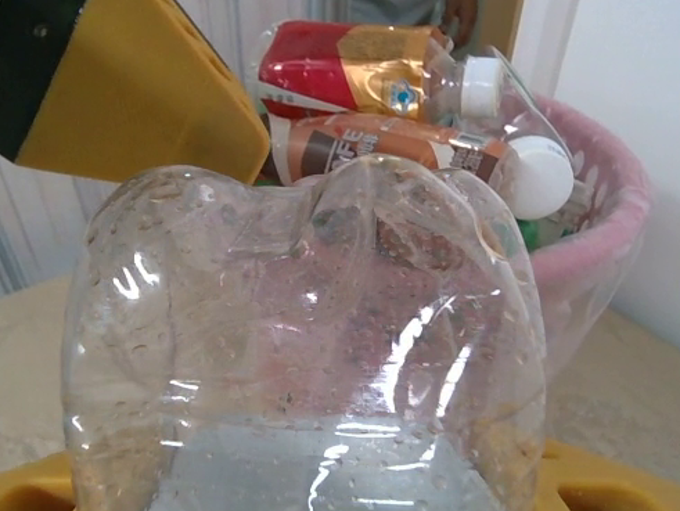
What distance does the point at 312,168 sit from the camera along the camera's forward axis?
0.854 ft

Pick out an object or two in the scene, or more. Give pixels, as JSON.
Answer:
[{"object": "crushed clear bottle", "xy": [309, 384]}]

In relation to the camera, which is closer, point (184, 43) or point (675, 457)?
point (184, 43)

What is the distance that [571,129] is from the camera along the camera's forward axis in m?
0.38

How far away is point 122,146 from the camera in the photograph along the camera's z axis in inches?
5.09

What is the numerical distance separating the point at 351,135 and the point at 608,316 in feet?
1.52

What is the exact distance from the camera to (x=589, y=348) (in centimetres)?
55.9

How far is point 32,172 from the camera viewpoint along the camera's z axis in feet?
2.03

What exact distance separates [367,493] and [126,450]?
0.02 m

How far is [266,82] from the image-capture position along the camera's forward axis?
0.29 metres

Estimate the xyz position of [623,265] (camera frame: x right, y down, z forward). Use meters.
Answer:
(0.145, 0.005, 0.282)

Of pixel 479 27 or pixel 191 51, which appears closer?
pixel 191 51

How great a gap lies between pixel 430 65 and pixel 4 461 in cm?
44.8

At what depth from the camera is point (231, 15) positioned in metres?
0.66

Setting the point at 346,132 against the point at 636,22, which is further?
the point at 636,22

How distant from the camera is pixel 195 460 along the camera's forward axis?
5.3 cm

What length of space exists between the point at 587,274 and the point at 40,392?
1.553ft

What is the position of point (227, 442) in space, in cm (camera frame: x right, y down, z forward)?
(-1.1, 1.9, 5.4)
